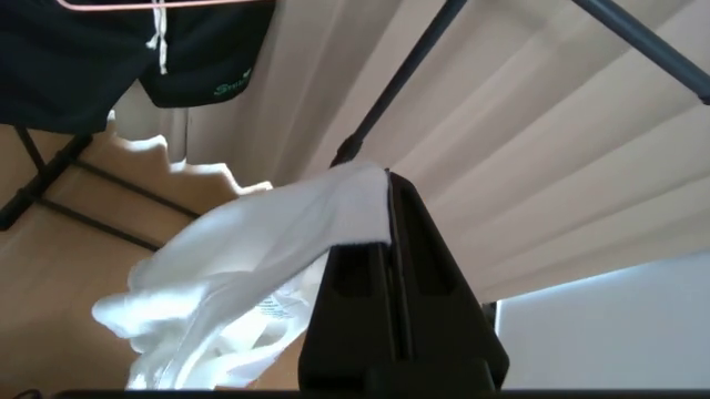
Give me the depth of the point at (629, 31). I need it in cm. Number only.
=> 38.3
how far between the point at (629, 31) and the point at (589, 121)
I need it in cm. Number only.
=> 44.4
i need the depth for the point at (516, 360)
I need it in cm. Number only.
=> 133.7
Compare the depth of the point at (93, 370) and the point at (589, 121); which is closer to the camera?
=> point at (589, 121)
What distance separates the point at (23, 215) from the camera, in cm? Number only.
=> 107.5
